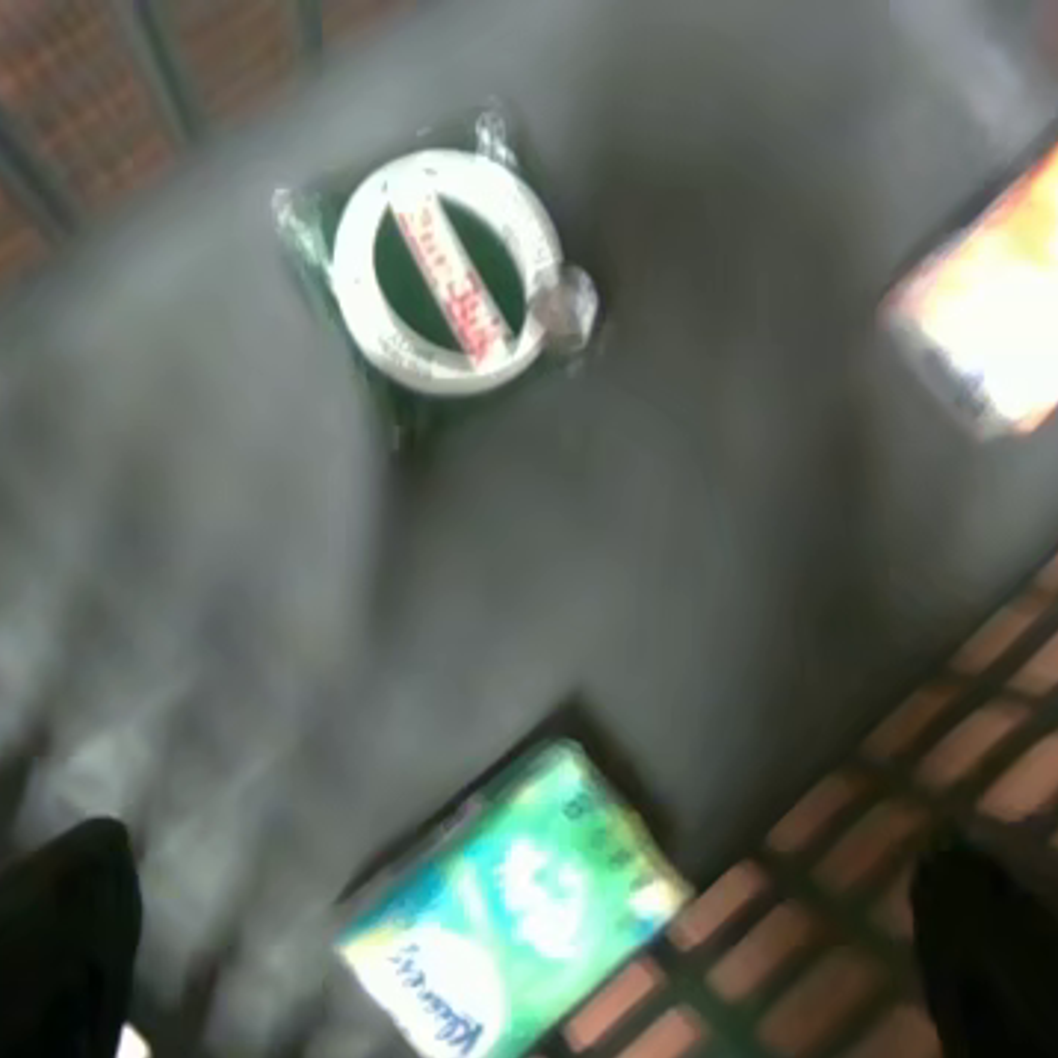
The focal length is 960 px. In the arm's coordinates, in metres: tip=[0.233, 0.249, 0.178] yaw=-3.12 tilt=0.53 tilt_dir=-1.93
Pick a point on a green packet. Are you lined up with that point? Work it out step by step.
Green packet: at (506, 920)
Spot straight below the gripper: (381, 681)
Gap right in the picture ~ 0.028 m
Gap up in the picture ~ -0.055 m
Picture right, in the arm's axes = (cos(yaw), sin(yaw)) = (cos(-3.12), sin(-3.12)) = (-1.000, -0.022)
Picture up, in the arm's axes = (-sin(yaw), cos(yaw)) = (0.022, -1.000)
Move = gap right * picture right + gap up * picture up = 0.028 * (-1.000, -0.022) + (-0.055) * (0.022, -1.000) = (-0.029, 0.054) m
Goal = tip + move = (0.233, 0.249) + (-0.029, 0.054) = (0.204, 0.303) m
Length of the move = sqrt((-0.029)**2 + 0.054**2) = 0.061 m
Lined up (within 0.02 m)? 0.061 >= 0.02, so no
